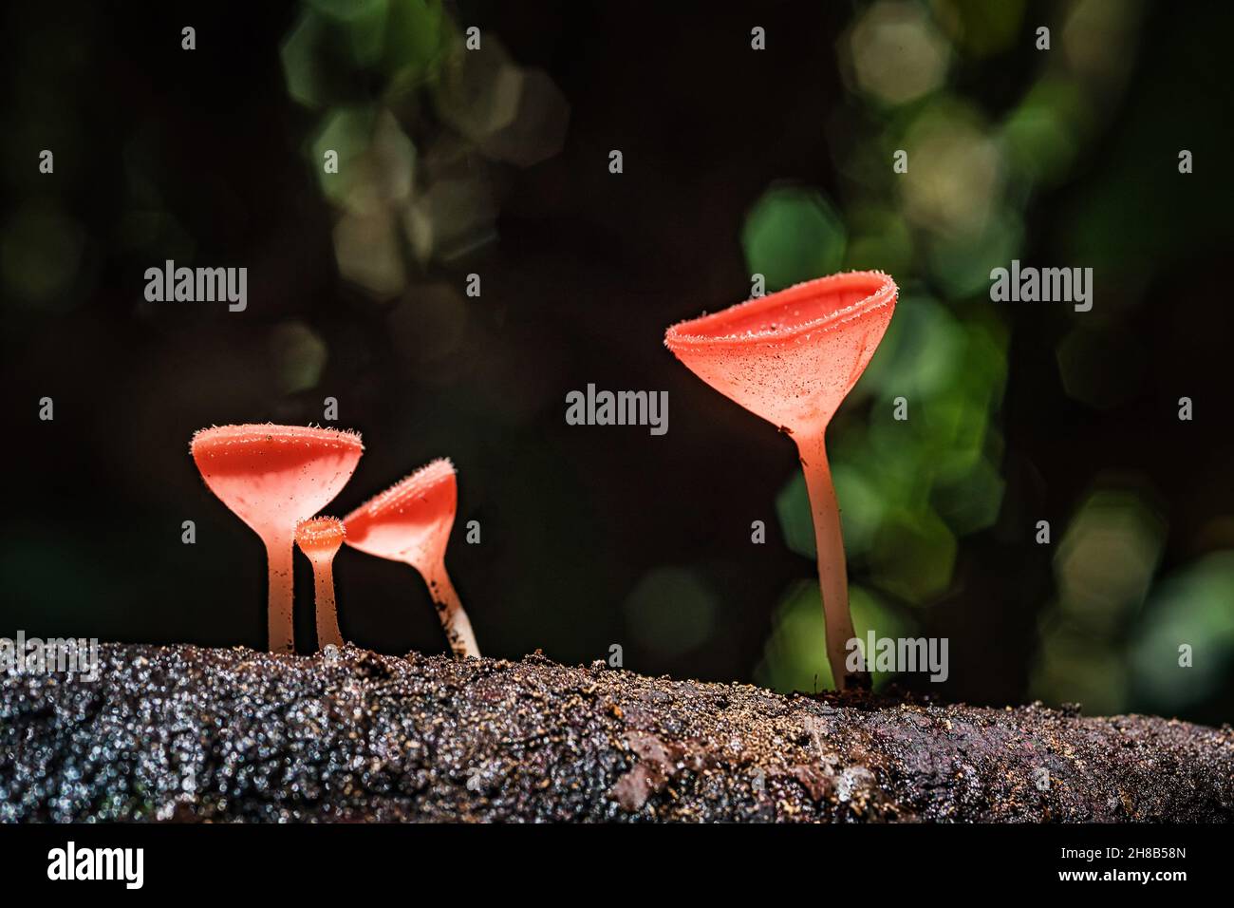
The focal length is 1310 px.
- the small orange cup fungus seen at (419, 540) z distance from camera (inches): 6
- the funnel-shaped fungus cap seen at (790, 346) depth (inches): 5
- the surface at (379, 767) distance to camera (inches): 4
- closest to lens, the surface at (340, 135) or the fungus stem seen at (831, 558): fungus stem seen at (831, 558)
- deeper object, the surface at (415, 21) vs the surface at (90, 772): surface at (415, 21)
